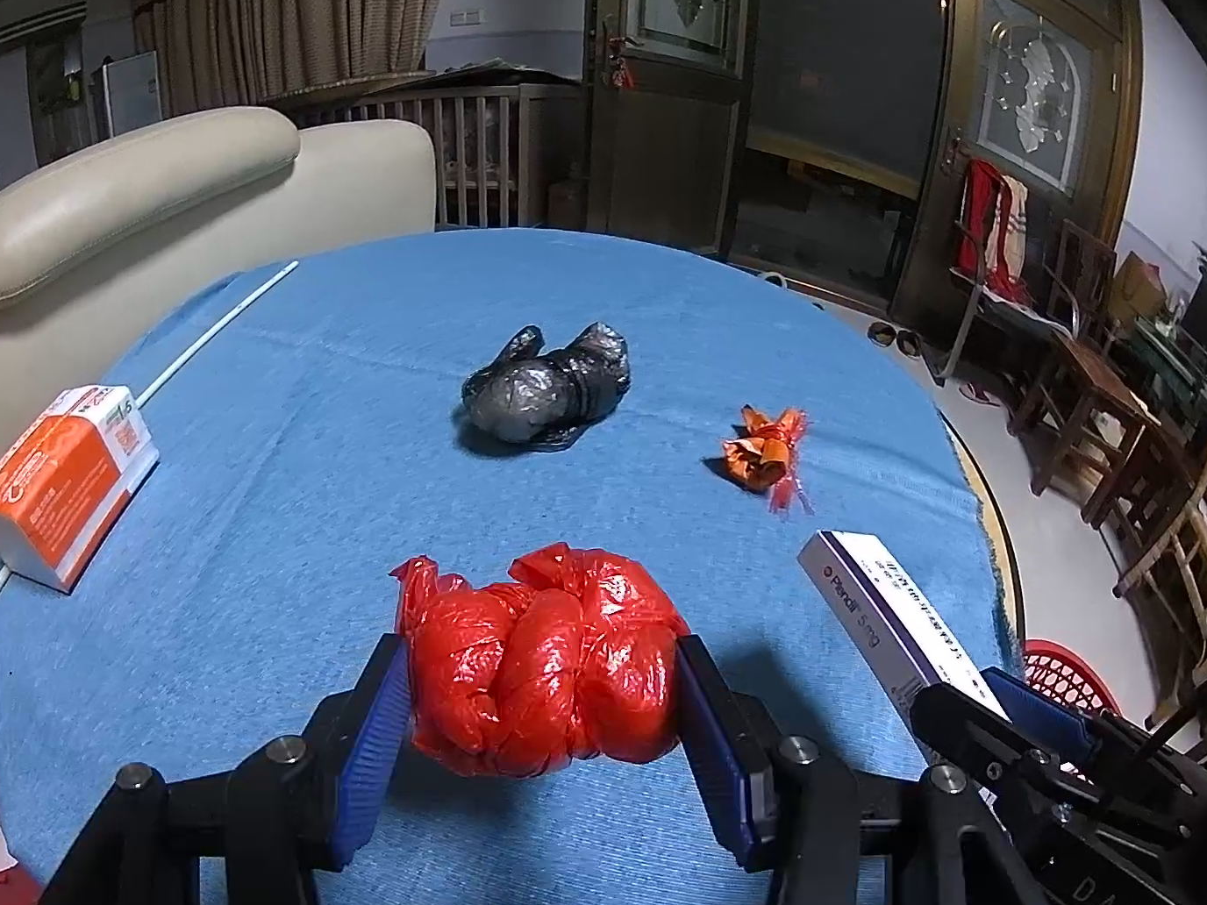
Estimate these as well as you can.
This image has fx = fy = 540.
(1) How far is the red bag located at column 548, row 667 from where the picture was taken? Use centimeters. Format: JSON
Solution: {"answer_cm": 10.4}
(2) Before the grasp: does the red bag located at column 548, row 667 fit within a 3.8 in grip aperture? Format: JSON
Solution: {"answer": true}
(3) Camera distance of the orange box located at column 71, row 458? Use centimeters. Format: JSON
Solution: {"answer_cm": 24.5}
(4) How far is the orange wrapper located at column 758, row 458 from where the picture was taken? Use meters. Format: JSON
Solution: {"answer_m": 0.324}
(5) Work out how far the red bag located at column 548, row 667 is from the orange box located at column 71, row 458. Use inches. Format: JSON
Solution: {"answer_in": 13.1}
